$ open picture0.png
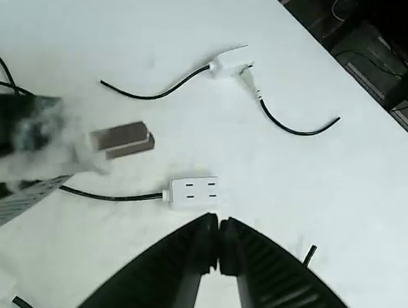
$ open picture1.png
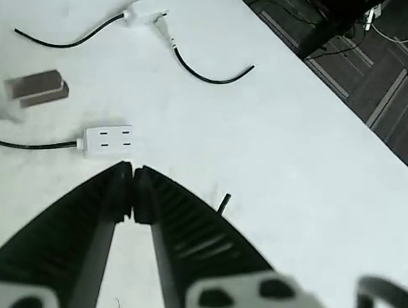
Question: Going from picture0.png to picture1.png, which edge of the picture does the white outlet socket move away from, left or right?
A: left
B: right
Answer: B

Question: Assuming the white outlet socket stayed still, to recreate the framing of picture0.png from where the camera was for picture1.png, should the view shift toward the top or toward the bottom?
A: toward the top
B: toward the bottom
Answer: A

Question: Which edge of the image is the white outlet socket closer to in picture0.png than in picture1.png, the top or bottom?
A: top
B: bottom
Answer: B

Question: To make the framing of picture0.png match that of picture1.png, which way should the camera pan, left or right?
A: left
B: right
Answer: B

